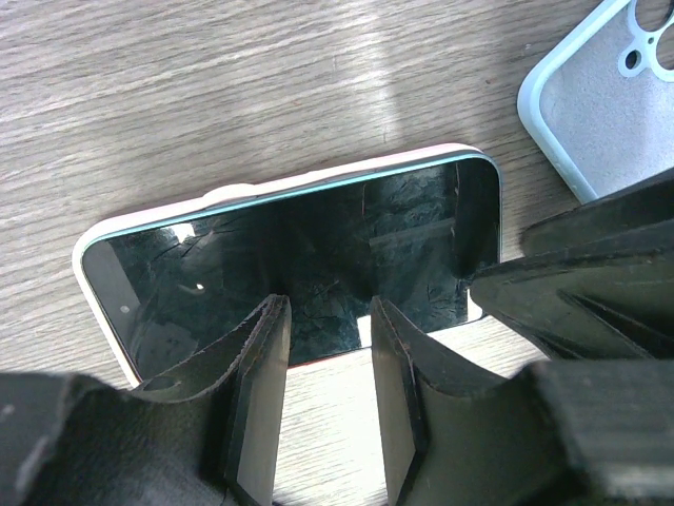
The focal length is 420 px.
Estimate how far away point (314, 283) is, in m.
0.15
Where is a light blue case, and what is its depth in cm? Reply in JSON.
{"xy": [597, 115], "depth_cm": 15.5}
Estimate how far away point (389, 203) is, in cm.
14.4
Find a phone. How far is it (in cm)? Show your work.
Location: (401, 227)
Edges: (90, 307), (499, 229)
Size in pixels = sqrt((499 - 90)^2 + (307 - 229)^2) = 416 px
Actual size ≈ 15.0 cm
Depth = focal length * actual size / size in pixels = 420 * 15.0 / 416 = 15.1 cm
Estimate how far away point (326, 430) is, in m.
0.20
